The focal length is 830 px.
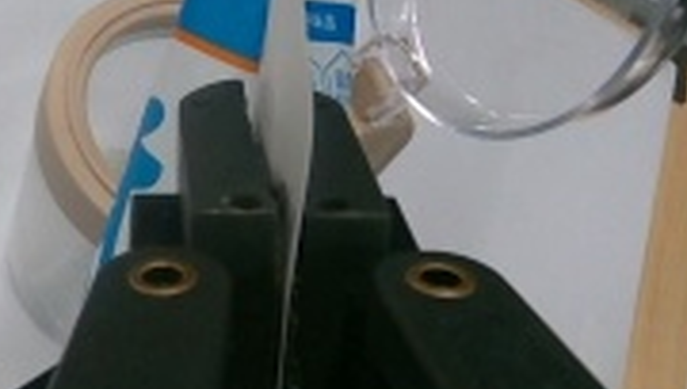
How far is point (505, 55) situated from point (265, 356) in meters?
0.137

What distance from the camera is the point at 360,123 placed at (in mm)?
224

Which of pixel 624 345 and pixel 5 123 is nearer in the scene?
pixel 5 123

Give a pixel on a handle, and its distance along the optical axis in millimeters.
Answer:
(395, 70), 214 millimeters

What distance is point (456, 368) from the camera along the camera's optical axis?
0.223 feet

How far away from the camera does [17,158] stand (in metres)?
0.273

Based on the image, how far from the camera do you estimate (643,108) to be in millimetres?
437

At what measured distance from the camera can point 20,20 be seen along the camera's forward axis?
29.8 centimetres

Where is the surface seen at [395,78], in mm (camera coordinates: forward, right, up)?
(213, 12, 29)

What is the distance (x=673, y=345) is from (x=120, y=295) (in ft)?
1.145

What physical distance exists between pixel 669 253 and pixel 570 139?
0.067m

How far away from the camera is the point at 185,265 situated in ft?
0.258

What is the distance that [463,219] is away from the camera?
0.350 metres

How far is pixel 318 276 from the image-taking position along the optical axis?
87mm

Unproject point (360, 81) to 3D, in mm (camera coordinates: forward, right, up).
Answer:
(223, 4, 30)

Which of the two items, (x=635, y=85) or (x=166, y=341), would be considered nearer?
(x=166, y=341)

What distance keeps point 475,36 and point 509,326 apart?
0.485ft

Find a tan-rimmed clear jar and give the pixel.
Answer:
[70,108]
